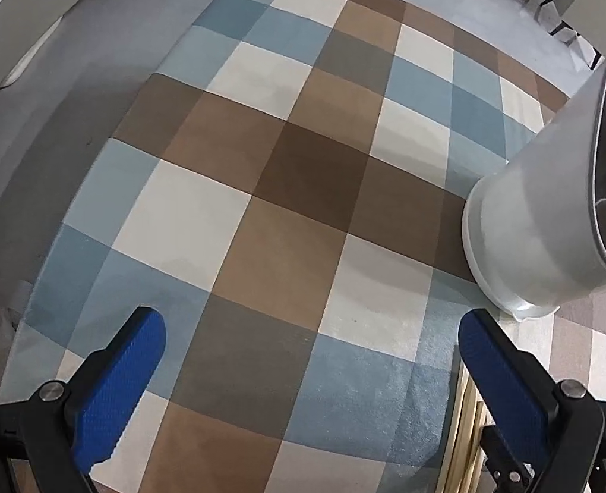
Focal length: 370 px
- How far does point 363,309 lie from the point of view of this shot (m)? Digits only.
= 0.210
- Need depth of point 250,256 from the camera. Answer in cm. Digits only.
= 20.5
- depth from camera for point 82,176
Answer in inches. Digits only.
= 21.1
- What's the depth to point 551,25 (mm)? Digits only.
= 1276
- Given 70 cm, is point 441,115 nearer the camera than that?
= yes
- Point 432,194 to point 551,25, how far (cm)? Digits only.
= 186.9
